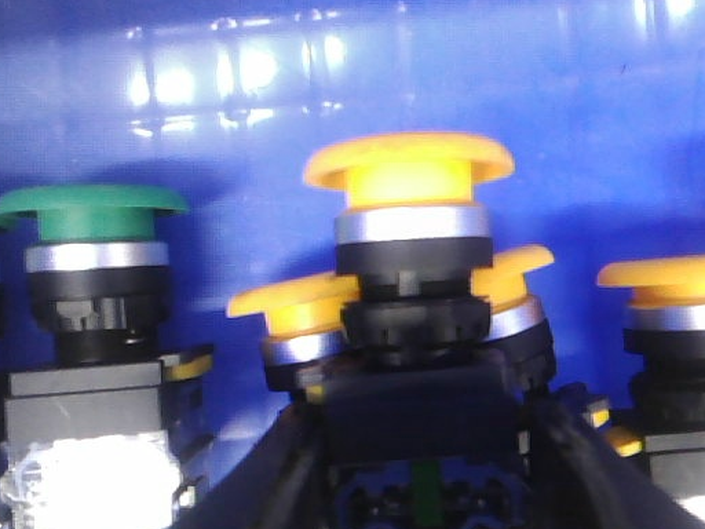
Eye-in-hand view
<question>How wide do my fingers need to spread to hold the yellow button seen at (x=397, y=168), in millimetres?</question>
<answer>I'd estimate 12 millimetres.</answer>
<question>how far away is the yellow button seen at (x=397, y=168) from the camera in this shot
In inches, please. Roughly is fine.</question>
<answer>I'd estimate 5 inches.</answer>
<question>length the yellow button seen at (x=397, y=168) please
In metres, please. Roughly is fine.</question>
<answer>Maybe 0.04 metres.</answer>
